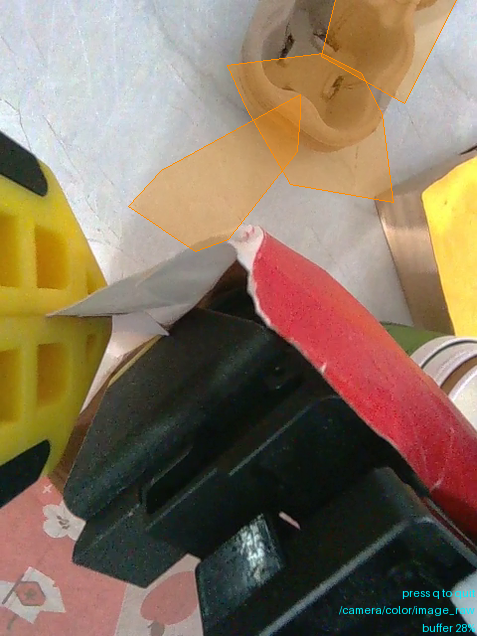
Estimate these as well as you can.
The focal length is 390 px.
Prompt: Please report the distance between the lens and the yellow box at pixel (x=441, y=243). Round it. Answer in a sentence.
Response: The distance between the lens and the yellow box at pixel (x=441, y=243) is 32cm.

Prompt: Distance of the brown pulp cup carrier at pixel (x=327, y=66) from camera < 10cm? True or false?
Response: false

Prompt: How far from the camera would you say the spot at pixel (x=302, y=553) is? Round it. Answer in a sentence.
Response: Relative to the camera, the spot at pixel (x=302, y=553) sits at a depth of 6cm.

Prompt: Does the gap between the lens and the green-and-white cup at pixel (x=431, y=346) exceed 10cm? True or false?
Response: true

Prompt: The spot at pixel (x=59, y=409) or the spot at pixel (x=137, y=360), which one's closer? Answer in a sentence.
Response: Of the spot at pixel (x=59, y=409) and the spot at pixel (x=137, y=360), the one nearer the lens is the spot at pixel (x=59, y=409).

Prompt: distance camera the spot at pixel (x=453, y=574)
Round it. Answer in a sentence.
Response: The camera's distance to the spot at pixel (x=453, y=574) comes out to 7cm.

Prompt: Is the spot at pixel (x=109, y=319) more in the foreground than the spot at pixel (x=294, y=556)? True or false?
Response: false

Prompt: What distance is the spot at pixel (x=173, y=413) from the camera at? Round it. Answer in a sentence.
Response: The estimated depth of the spot at pixel (x=173, y=413) from the camera is 8cm.

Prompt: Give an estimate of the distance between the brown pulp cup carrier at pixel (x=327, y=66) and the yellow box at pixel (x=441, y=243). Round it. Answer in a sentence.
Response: A straight line from the brown pulp cup carrier at pixel (x=327, y=66) to the yellow box at pixel (x=441, y=243) would be 17cm long.

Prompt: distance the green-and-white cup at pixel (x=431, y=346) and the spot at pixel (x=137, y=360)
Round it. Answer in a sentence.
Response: The distance from the green-and-white cup at pixel (x=431, y=346) to the spot at pixel (x=137, y=360) is 22cm.

